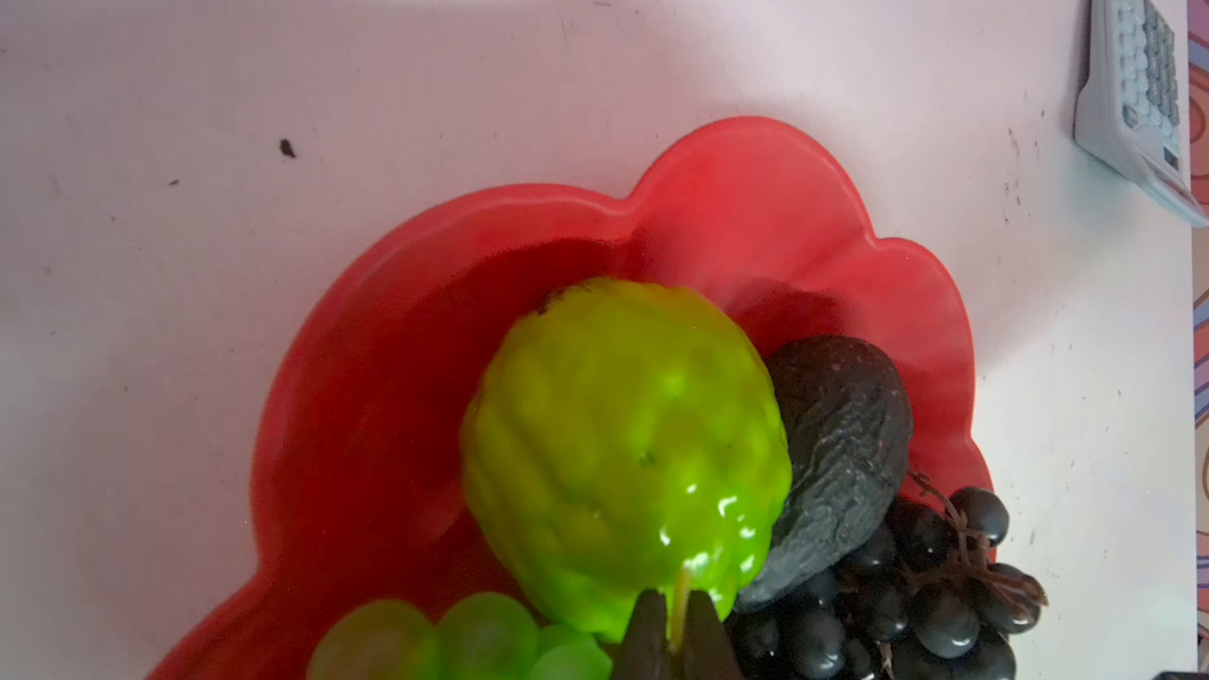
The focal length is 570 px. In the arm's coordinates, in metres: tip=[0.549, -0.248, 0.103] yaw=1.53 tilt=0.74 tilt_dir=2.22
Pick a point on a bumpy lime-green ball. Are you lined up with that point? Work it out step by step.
Bumpy lime-green ball: pixel (627, 474)
Where the gripper would land if lowered straight down: (627, 592)
Gap right in the picture: about -0.001 m
Gap up in the picture: about 0.022 m
Picture right, in the arm's axes = (cos(yaw), sin(yaw)) = (cos(1.53), sin(1.53)) = (0.041, 0.999)
Picture up, in the arm's axes = (-sin(yaw), cos(yaw)) = (-0.999, 0.041)
Move = gap right * picture right + gap up * picture up = -0.001 * (0.041, 0.999) + 0.022 * (-0.999, 0.041) = (-0.022, 0.000) m
New position = tip + move = (0.549, -0.248) + (-0.022, 0.000) = (0.527, -0.248) m
Length of the move = sqrt((-0.022)^2 + 0.000^2) = 0.022 m
Lined up (within 0.02 m)? 0.022 >= 0.02, so no
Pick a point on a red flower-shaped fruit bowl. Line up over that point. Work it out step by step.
Red flower-shaped fruit bowl: pixel (740, 220)
Where the gripper would land if lowered straight down: (627, 592)
Gap right in the picture: about 0.055 m
Gap up in the picture: about 0.071 m
Picture right, in the arm's axes = (cos(yaw), sin(yaw)) = (cos(1.53), sin(1.53)) = (0.041, 0.999)
Picture up, in the arm's axes = (-sin(yaw), cos(yaw)) = (-0.999, 0.041)
Move = gap right * picture right + gap up * picture up = 0.055 * (0.041, 0.999) + 0.071 * (-0.999, 0.041) = (-0.069, 0.058) m
New position = tip + move = (0.549, -0.248) + (-0.069, 0.058) = (0.480, -0.190) m
Length of the move = sqrt((-0.069)^2 + 0.058^2) = 0.090 m
Already lined up (within 0.02 m)? 0.090 >= 0.02, so no
